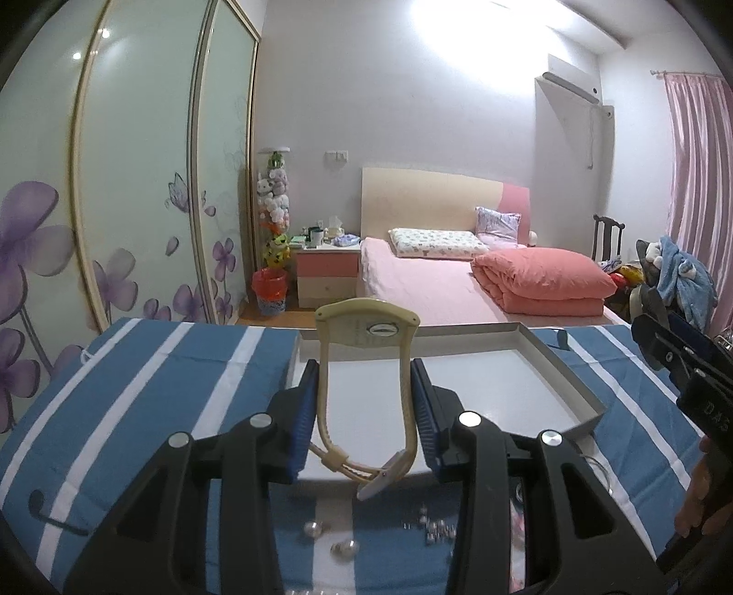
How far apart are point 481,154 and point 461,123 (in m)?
0.309

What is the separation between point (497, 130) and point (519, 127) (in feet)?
0.822

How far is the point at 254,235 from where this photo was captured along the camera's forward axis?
2087 mm

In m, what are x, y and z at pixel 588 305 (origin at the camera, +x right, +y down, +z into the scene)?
(1.112, 0.034, 1.086)

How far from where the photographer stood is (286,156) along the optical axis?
74.45 inches

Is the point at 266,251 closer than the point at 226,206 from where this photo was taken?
No

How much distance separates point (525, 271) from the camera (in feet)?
3.541

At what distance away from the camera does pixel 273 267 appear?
199.8 cm

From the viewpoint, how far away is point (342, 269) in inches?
75.56

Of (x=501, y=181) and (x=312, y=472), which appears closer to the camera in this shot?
(x=312, y=472)

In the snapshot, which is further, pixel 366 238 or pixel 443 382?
pixel 366 238

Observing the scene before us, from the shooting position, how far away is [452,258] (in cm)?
177.2

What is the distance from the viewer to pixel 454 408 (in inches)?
3.09

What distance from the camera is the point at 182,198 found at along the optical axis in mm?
1102

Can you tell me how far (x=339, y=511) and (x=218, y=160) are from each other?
1.792 m

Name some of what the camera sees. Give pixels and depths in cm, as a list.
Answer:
- cream wristwatch (366,323): 11.9 cm
- grey tray (563,371): 28.0 cm

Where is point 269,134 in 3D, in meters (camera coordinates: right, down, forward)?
(-0.750, -1.261, 1.815)

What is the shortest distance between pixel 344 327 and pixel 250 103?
231.4 cm
